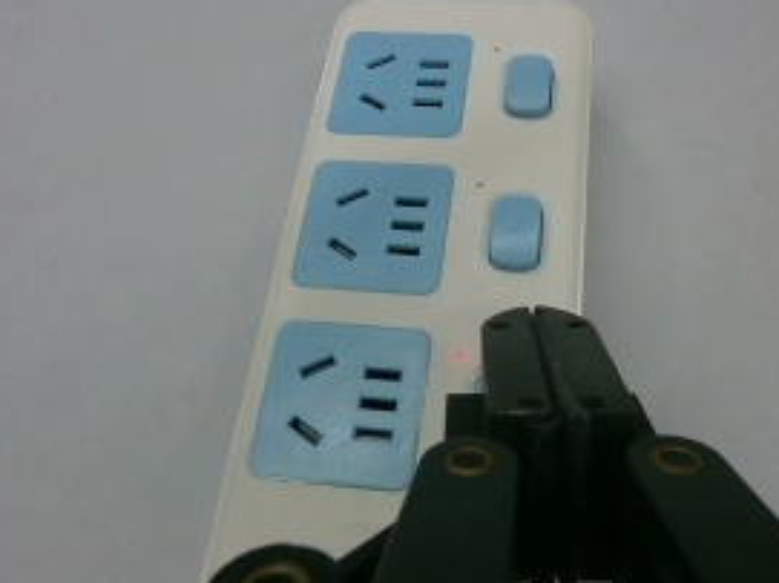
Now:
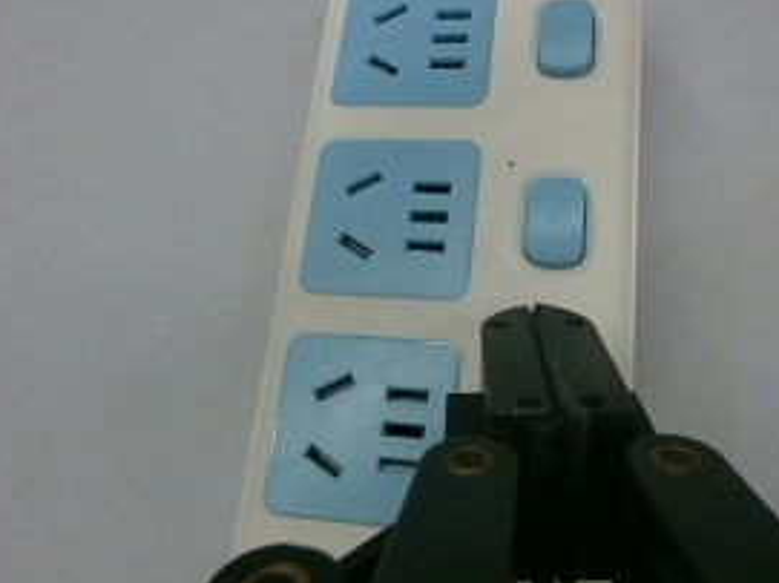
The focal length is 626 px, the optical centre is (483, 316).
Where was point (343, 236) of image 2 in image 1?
[331, 240]
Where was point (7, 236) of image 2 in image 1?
[9, 243]
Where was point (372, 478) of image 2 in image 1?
[349, 445]
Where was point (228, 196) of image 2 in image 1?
[223, 214]
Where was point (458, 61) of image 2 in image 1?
[437, 101]
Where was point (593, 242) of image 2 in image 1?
[547, 250]
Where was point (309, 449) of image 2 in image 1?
[292, 420]
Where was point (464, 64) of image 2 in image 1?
[442, 104]
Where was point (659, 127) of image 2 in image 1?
[607, 169]
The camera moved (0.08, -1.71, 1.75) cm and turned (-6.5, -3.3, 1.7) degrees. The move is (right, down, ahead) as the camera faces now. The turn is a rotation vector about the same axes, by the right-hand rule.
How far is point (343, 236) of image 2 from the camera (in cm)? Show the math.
Match in image 1: (331, 240)
Lens distortion: small
Without the rotation = (331, 240) rotated by (6.5, 3.3, -1.7) degrees = (363, 172)
Parallax in y = 172 - 236 = -64 px
Pixels from centre = 172 - 316 = -144 px
Depth = (focal length * move down - pixels from centre * move ahead) / parallax = (626 * (-1.71) - (-144) * 1.75) / (-64) = (-1070.46 - (-252)) / (-64) = -818.46 / (-64) = 12.8 cm
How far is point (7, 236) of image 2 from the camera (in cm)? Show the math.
Match in image 1: (9, 243)
Lens distortion: small
Without the rotation = (9, 243) rotated by (6.5, 3.3, -1.7) degrees = (53, 188)
Parallax in y = 188 - 236 = -48 px
Pixels from centre = 188 - 316 = -128 px
Depth = (focal length * move down - pixels from centre * move ahead) / parallax = (626 * (-1.71) - (-128) * 1.75) / (-48) = (-1070.46 - (-224)) / (-48) = -846.46 / (-48) = 17.6 cm
